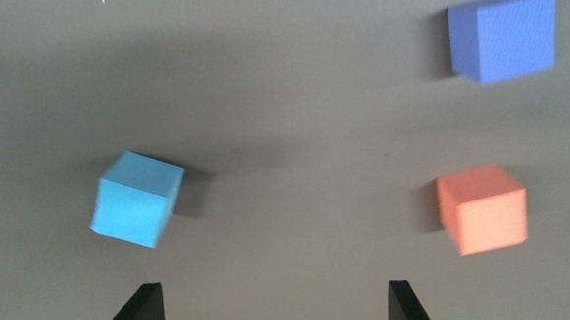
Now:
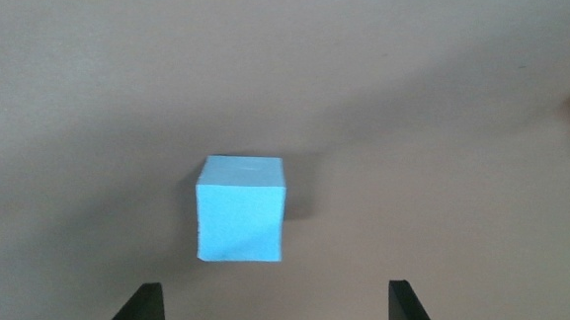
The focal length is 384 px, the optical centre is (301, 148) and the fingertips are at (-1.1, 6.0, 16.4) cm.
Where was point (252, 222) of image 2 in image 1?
[137, 215]
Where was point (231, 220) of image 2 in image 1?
[122, 209]
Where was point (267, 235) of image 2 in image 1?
[146, 226]
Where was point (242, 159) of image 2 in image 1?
[151, 162]
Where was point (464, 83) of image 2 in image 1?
[339, 154]
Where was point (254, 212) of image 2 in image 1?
[140, 208]
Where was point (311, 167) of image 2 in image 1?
[205, 182]
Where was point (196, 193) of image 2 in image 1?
[98, 183]
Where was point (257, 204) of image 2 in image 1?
[143, 203]
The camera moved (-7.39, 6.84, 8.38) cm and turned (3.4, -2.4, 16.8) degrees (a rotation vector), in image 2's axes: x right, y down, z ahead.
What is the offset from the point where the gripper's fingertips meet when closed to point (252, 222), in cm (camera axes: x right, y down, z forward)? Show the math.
Match in image 1: (137, 215)
Lens distortion: small
With the camera's turn undone = (137, 215) rotated by (-3.4, 2.4, -16.8) degrees = (183, 280)
Parallax in x = 183 − 252 = -69 px
Pixels from centre = 183 − 301 = -118 px
Depth = (focal length × move right − pixels from centre × move ahead) ÷ parallax = (384 × (-7.39) − (-118) × 8.38) ÷ (-69) = (-2837.76 − (-988.84)) ÷ (-69) = -1848.92 ÷ (-69) = 26.8 cm
Right of the camera = (x − centre x) × depth ÷ focal length = (252 − 301) × 26.8 ÷ 384 = -3.4 cm
Down from the camera = (y − centre y) × depth ÷ focal length = (222 − 148) × 26.8 ÷ 384 = 5.2 cm
From the fingertips = (right, down, depth) − fingertips = (-3.4, 5.2, 26.8) − (-1.1, 6.0, 16.4) = (-2.3, -0.8, 10.4) cm
Between the fingers? no
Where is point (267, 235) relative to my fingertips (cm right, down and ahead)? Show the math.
Match in image 1: (146, 226)
Lens distortion: small
With the camera's turn undone = (146, 226) rotated by (-3.4, 2.4, -16.8) degrees = (194, 288)
Parallax in x = 194 − 267 = -73 px
Pixels from centre = 194 − 301 = -107 px
Depth = (focal length × move right − pixels from centre × move ahead) ÷ parallax = (384 × (-7.39) − (-107) × 8.38) ÷ (-73) = (-2837.76 − (-896.66)) ÷ (-73) = -1941.1 ÷ (-73) = 26.6 cm
Right of the camera = (x − centre x) × depth ÷ focal length = (267 − 301) × 26.6 ÷ 384 = -2.4 cm
Down from the camera = (y − centre y) × depth ÷ focal length = (235 − 148) × 26.6 ÷ 384 = 6.0 cm
From the fingertips = (right, down, depth) − fingertips = (-2.4, 6.0, 26.6) − (-1.1, 6.0, 16.4) = (-1.3, 0.0, 10.2) cm
Between the fingers? no
